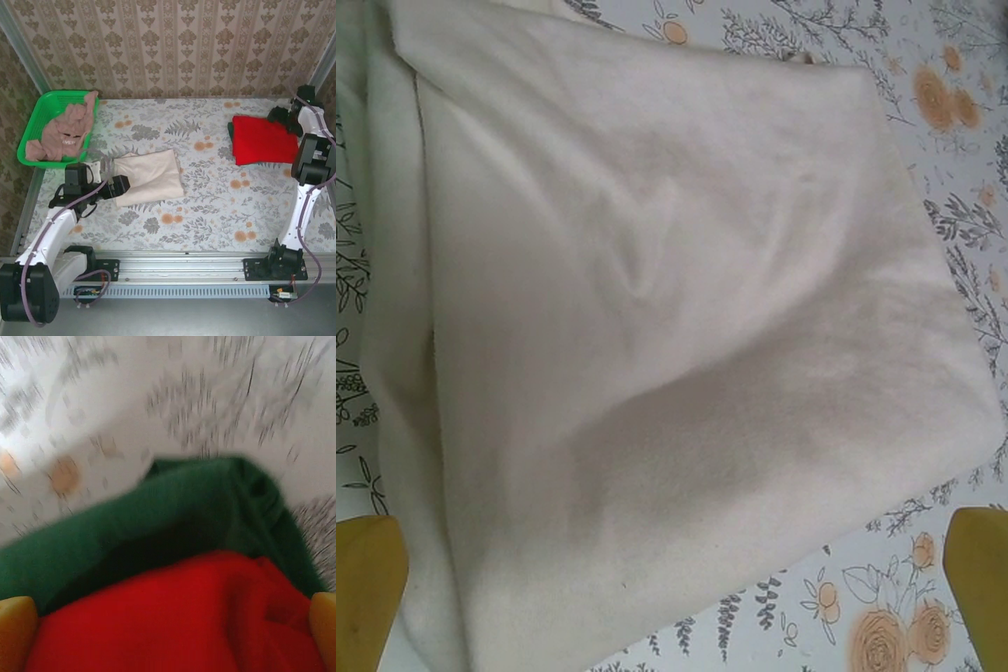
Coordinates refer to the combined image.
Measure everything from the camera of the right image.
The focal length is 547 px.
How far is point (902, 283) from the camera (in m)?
0.248
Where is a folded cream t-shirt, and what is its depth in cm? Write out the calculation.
Location: (659, 322)
Endpoints: (621, 36), (716, 600)
Size in the image = √((716 − 621)² + (600 − 36)²) = 572 px
Actual size ≈ 19.0 cm
Distance from the camera = focal length × actual size / size in the image = 547 × 19.0 / 572 = 18.2 cm
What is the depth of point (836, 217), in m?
0.253
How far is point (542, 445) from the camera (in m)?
0.150
